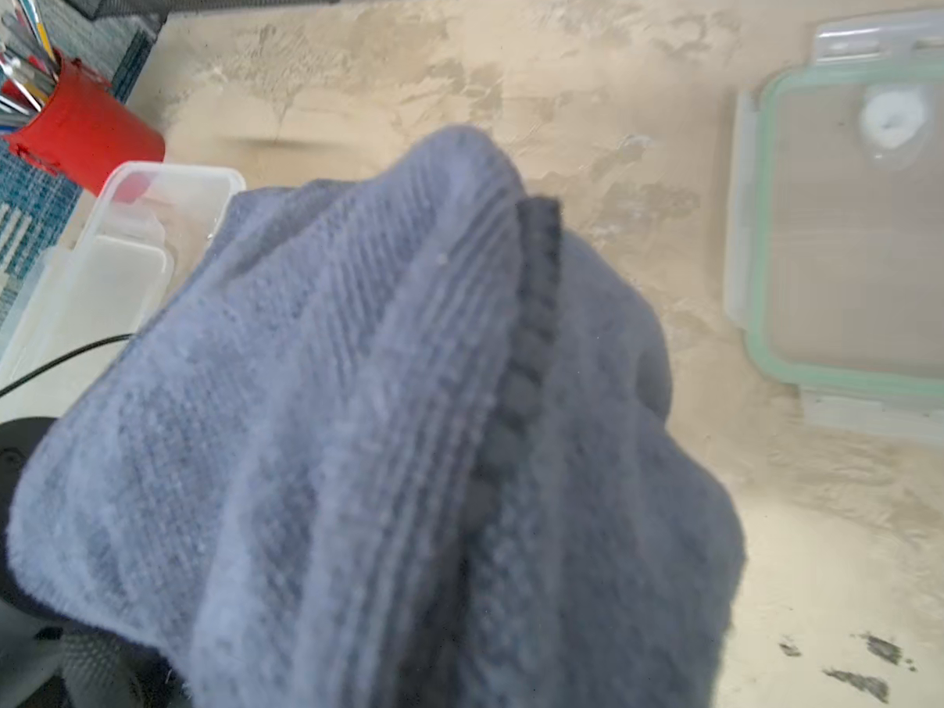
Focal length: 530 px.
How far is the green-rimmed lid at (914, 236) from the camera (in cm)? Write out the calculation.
True size ≈ 20.2 cm
Endpoints: (909, 58), (919, 400)
Size in the image = √((919 - 909)² + (400 - 58)²) = 342 px
Depth = focal length × true size / size in the image = 530 × 20.2 / 342 = 31.3 cm
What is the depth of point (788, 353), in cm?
29.9
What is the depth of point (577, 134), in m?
0.396
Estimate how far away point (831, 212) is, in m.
0.315
